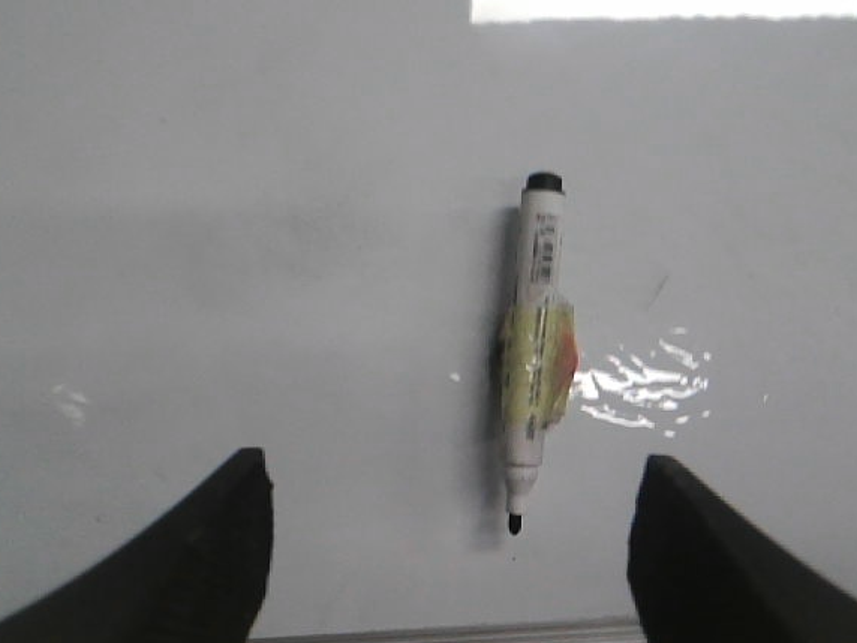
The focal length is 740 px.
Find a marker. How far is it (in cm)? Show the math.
Pixel: (538, 327)
Edge pixels: (536, 477), (544, 173)
Span in the image = sqrt((544 - 536)**2 + (477 - 173)**2) = 304 px
Real span ~ 10.6 cm
Distance from the camera = focal length * real span / span in the image = 740 * 10.6 / 304 = 25.8 cm
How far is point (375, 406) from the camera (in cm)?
27.9
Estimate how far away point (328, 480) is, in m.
0.28
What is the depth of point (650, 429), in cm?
28.6
